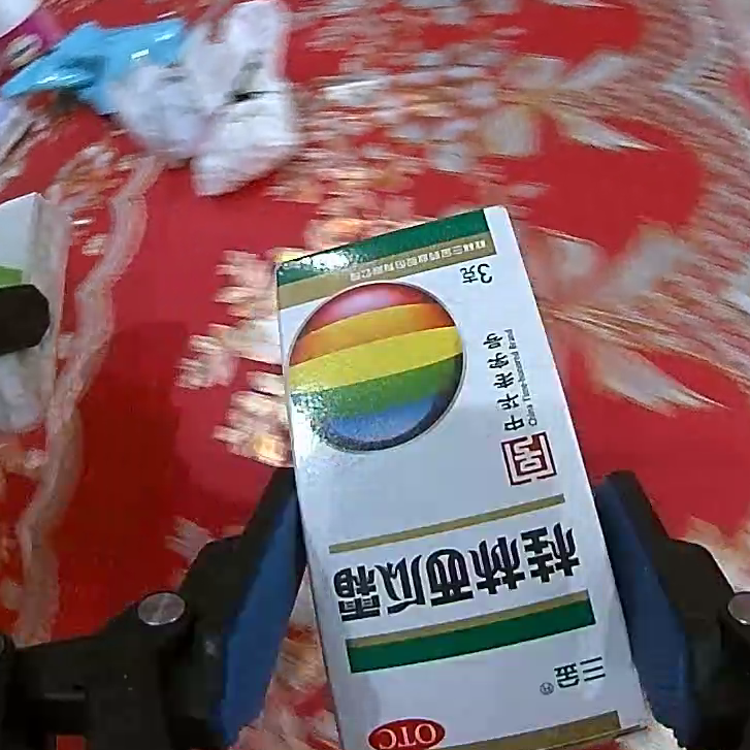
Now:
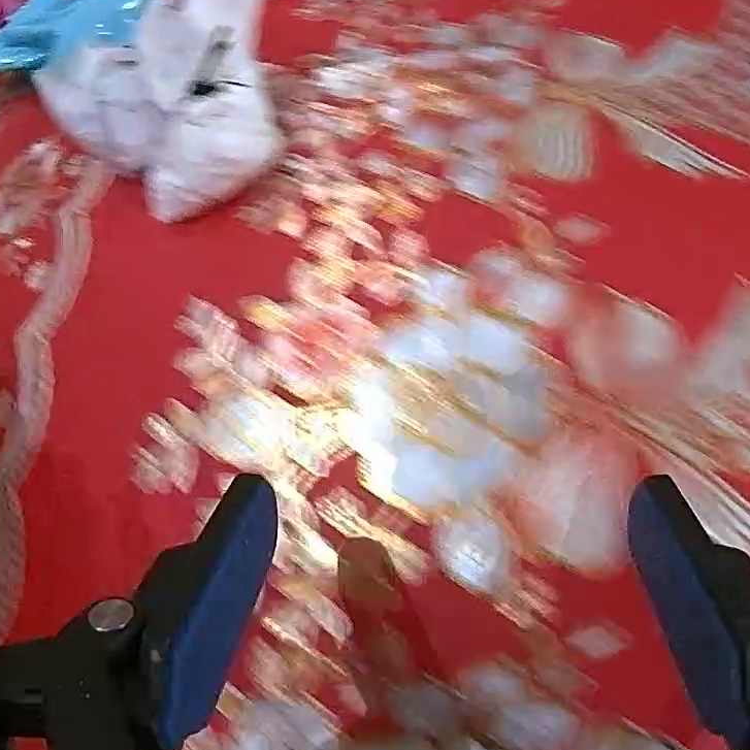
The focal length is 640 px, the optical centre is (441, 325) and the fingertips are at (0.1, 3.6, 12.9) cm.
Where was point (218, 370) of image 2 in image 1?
[252, 299]
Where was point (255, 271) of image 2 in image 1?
[281, 230]
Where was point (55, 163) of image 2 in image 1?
[107, 161]
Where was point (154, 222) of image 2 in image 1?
[198, 197]
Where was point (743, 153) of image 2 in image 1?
[654, 132]
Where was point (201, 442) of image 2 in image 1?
[239, 349]
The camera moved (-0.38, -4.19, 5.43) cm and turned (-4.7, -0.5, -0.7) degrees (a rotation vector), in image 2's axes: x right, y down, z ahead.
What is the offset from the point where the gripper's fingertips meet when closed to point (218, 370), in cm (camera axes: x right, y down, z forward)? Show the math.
In image 1: (252, 299)
Lens distortion: small
Without the rotation = (252, 299) rotated by (4.7, 0.5, 0.7) degrees = (257, 244)
Shift in y = 244 - 370 = -126 px
Pixels from centre = 244 - 325 = -81 px
Depth = (focal length * move down - pixels from centre * move ahead) / shift = (640 * (-4.19) - (-81) * 5.43) / (-126) = (-2681.6 - (-439.83)) / (-126) = -2241.77 / (-126) = 17.8 cm
Right of the camera ≈ -6.5 cm
Down from the camera ≈ 1.3 cm
Offset = (right, down, depth) - fingertips = (-6.5, 1.3, 17.8) - (0.1, 3.6, 12.9) = (-6.6, -2.3, 4.9) cm
Between the fingers? no
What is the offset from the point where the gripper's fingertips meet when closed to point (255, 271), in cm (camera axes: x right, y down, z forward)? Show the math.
In image 1: (281, 230)
Lens distortion: small
Without the rotation = (281, 230) rotated by (4.7, 0.5, 0.7) degrees = (286, 174)
Shift in y = 174 - 271 = -97 px
Pixels from centre = 174 - 325 = -151 px
Depth = (focal length * move down - pixels from centre * move ahead) / shift = (640 * (-4.19) - (-151) * 5.43) / (-97) = (-2681.6 - (-819.93)) / (-97) = -1861.67 / (-97) = 19.2 cm
Right of the camera ≈ -5.8 cm
Down from the camera ≈ -1.7 cm
Offset = (right, down, depth) - fingertips = (-5.8, -1.7, 19.2) - (0.1, 3.6, 12.9) = (-5.9, -5.3, 6.3) cm
Between the fingers? no
